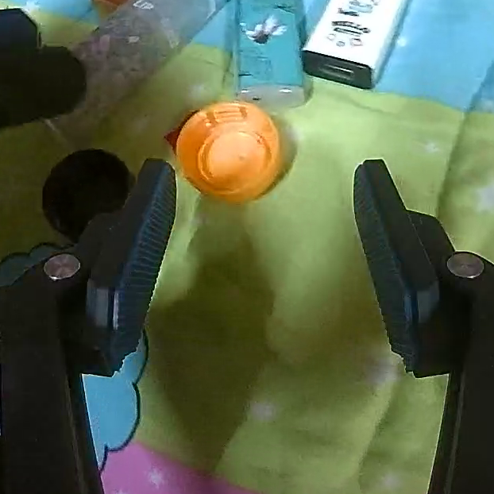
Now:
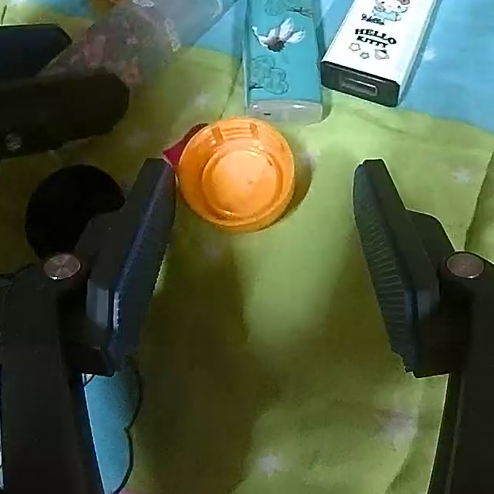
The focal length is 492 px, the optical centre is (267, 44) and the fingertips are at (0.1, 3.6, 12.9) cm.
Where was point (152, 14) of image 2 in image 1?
[151, 15]
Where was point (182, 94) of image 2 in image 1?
[180, 84]
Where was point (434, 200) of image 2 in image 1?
[407, 170]
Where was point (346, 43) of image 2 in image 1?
[324, 33]
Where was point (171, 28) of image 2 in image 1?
[169, 27]
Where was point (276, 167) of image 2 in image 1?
[264, 144]
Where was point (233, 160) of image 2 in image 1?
[225, 140]
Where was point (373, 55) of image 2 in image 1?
[348, 43]
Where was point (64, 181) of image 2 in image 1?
[76, 164]
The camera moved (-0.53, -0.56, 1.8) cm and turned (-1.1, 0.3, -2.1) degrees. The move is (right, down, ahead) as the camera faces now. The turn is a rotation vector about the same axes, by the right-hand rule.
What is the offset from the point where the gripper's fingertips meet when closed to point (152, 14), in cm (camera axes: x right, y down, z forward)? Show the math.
Same point in image 1: (151, 15)
Lens distortion: small
With the camera's turn undone = (151, 15) rotated by (1.1, -0.3, 2.1) degrees = (149, 1)
Shift in y = 1 − 14 = -13 px
Pixels from centre = 1 − 44 = -43 px
Depth = (focal length × move down − pixels from centre × move ahead) / shift = (492 × (-0.56) − (-43) × 1.8) / (-13) = (-275.52 − (-77.4)) / (-13) = -198.12 / (-13) = 15.2 cm
Right of the camera = (x − centre x) × depth / focal length = (152 − 267) × 15.2 / 492 = -3.6 cm
Down from the camera = (y − centre y) × depth / focal length = (14 − 44) × 15.2 / 492 = -0.9 cm
Offset = (right, down, depth) − fingertips = (-3.6, -0.9, 15.2) − (0.1, 3.6, 12.9) = (-3.7, -4.5, 2.3) cm
Between the fingers? no
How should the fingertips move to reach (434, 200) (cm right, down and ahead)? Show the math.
Same point in image 1: (407, 170)
Lens distortion: too large to triangulate
Depth ≈ 12.1 cm
Right of the camera ≈ 4.4 cm
Down from the camera ≈ 4.2 cm
Offset = (right, down, depth) − fingertips = (4.4, 4.2, 12.1) − (0.1, 3.6, 12.9) = (4.3, 0.6, -0.8) cm
Between the fingers? maybe
